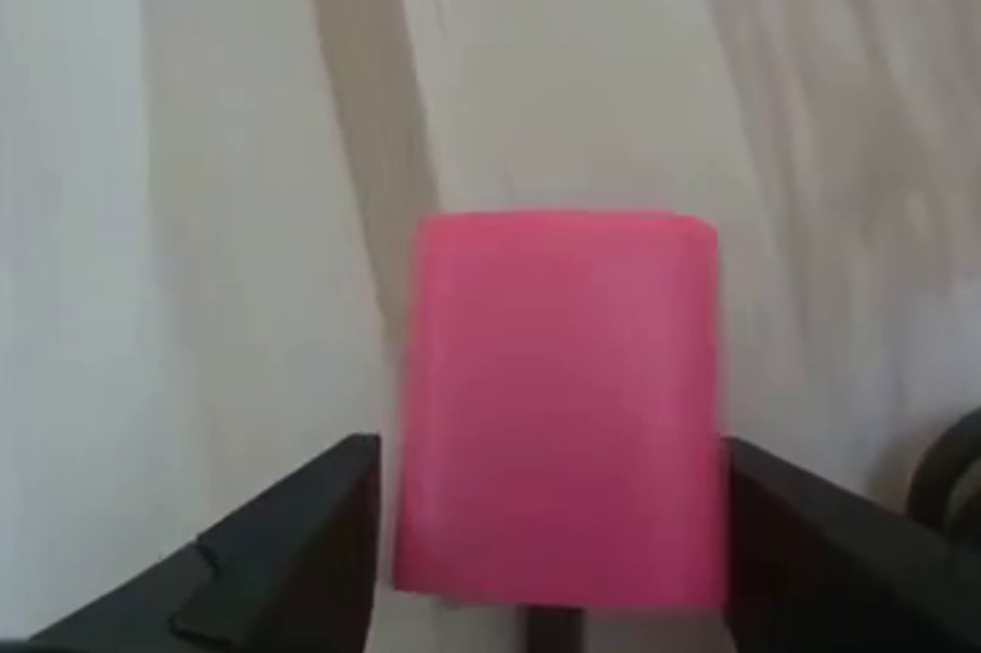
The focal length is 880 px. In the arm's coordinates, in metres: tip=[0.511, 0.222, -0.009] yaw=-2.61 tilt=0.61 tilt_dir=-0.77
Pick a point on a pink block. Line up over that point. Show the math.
Pink block: pixel (560, 409)
Spot straight below the gripper: (548, 467)
Gap right in the image ≈ 0.003 m
Gap up in the image ≈ 0.005 m
Image right, in the arm's axes = (cos(yaw), sin(yaw)) = (cos(-2.61), sin(-2.61)) = (-0.862, -0.507)
Image up, in the arm's axes = (-sin(yaw), cos(yaw)) = (0.507, -0.862)
Move = gap right · image right + gap up · image up = 0.003 · (-0.862, -0.507) + 0.005 · (0.507, -0.862) = (0.000, -0.006) m
Goal = tip + move = (0.511, 0.222) + (0.000, -0.006) = (0.511, 0.216) m
Length of the move = √(0.000² + (-0.006)²) = 0.006 m
Already lined up (within 0.02 m)? 0.006 < 0.02, so yes
